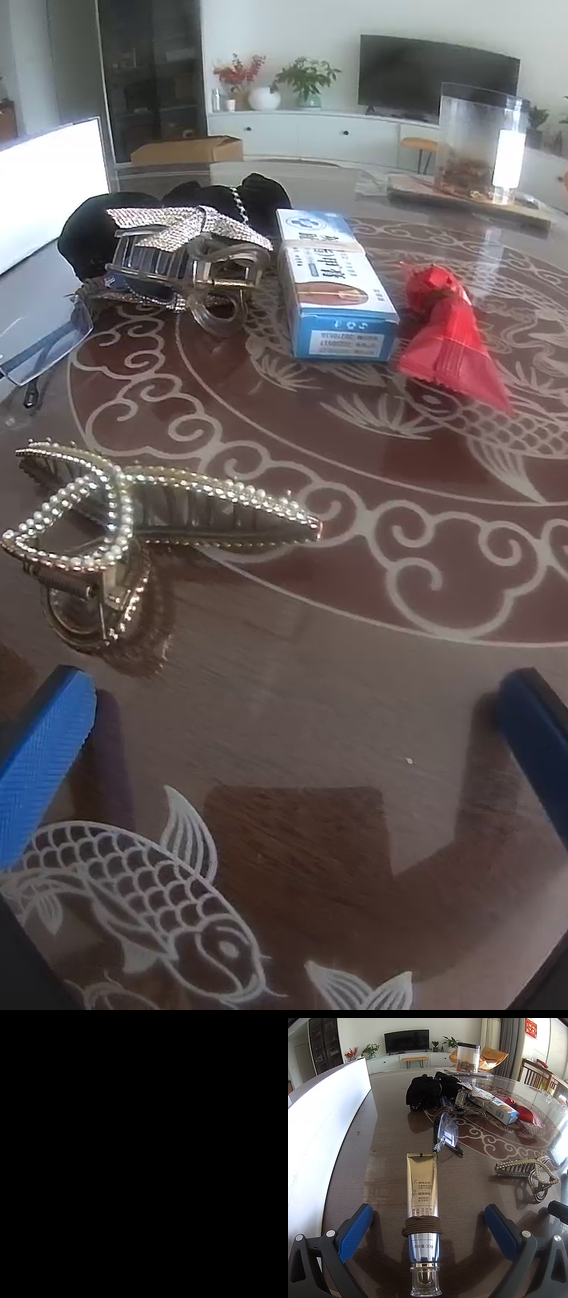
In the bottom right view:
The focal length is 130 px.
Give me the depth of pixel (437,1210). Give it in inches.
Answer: 3.9 in.
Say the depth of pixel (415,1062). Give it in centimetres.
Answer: 217.2 cm.
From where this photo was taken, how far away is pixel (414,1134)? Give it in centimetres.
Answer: 18.0 cm.
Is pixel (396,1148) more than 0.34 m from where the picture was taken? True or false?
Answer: False.
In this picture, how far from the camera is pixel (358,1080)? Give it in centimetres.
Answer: 22.7 cm.
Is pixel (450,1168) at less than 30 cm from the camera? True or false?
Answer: True.
